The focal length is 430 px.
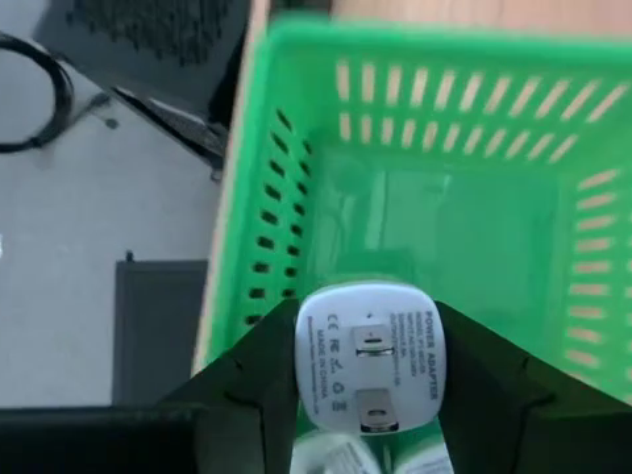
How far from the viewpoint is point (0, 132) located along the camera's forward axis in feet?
3.667

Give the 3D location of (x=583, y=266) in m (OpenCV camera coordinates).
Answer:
(0.084, 0.009, 0.132)

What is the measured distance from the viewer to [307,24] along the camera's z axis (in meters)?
0.100

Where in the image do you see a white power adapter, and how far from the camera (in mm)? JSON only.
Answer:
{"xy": [366, 356], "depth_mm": 84}

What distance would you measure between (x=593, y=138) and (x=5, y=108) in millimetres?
1378

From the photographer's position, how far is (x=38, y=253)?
3.563 ft

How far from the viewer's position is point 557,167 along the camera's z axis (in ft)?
0.449

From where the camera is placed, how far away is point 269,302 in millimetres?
117

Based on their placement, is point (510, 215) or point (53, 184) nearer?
point (510, 215)

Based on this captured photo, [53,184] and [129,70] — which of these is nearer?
[129,70]

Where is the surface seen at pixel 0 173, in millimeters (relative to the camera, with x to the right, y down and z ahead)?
(-828, -168, 1119)

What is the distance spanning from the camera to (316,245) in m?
0.146

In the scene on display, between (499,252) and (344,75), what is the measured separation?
3.04 inches

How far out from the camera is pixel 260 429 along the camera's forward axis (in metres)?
0.061

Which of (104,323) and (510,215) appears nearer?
(510,215)

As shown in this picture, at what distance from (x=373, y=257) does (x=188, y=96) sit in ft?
1.338

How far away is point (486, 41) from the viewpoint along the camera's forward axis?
97 mm

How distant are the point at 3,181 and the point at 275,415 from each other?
4.381ft
